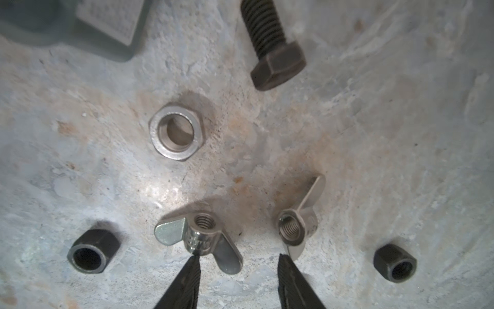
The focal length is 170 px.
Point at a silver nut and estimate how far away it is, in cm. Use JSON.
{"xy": [175, 125], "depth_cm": 9.1}
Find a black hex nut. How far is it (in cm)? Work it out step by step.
Pixel: (395, 263)
Edges: (383, 277), (404, 250)
Span in the image = sqrt((404 - 383)**2 + (277 - 250)**2) = 34 px
Real span ~ 2.2 cm
Depth = focal length * real span / span in the image = 170 * 2.2 / 34 = 11.0 cm
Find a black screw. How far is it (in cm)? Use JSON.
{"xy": [282, 59], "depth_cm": 6.7}
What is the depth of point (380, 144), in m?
0.102
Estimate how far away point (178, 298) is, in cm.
6.2
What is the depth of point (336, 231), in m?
0.118
